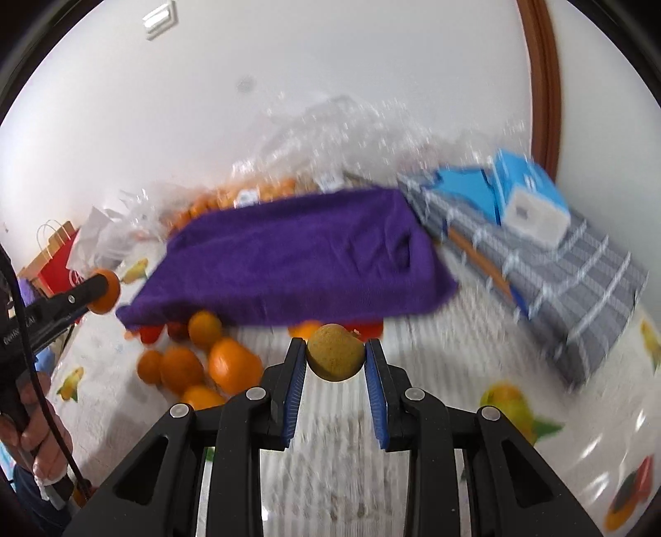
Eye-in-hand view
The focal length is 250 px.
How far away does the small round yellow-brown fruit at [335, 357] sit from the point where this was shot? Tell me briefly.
Roughly 10.6 centimeters from the viewpoint.

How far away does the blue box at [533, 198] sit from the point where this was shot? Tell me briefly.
Roughly 20.6 centimeters from the viewpoint.

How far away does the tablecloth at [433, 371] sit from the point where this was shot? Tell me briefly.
Roughly 17.3 centimeters from the viewpoint.

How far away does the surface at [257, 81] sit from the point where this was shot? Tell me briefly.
Roughly 37.6 centimeters from the viewpoint.

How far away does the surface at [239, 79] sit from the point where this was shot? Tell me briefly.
Roughly 36.9 centimeters from the viewpoint.

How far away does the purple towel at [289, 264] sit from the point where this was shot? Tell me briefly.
Roughly 29.2 centimeters from the viewpoint.

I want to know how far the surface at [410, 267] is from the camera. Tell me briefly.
About 23.7 centimeters from the camera.

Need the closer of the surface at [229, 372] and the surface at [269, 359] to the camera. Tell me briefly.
Going with the surface at [229, 372].

